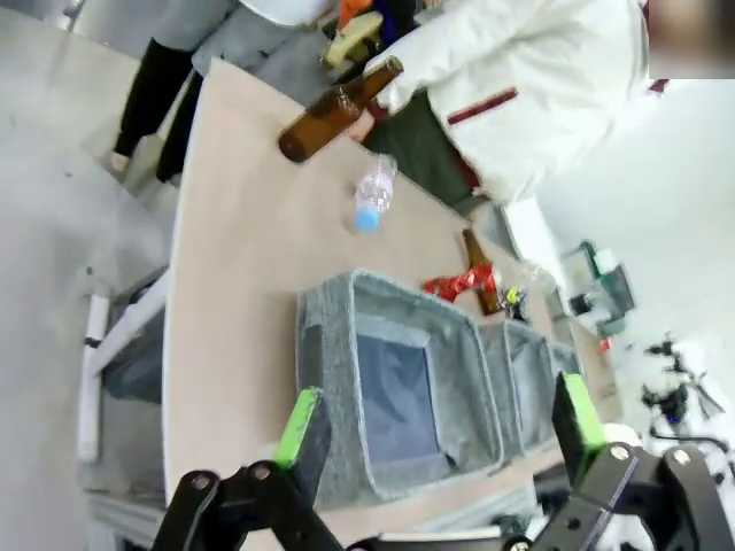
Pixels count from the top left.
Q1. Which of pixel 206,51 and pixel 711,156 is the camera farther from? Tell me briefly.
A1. Checking pixel 206,51 against pixel 711,156, the farther from the camera turns out to be pixel 711,156.

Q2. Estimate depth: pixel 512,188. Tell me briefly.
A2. The camera is separated from pixel 512,188 by 34.2 inches.

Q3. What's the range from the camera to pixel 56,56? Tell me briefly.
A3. Pixel 56,56 appears at a camera distance of 43.2 inches.

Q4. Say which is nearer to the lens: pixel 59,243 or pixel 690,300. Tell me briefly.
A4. Comparing pixel 59,243 and pixel 690,300, the smaller distance from the camera belongs to pixel 59,243.

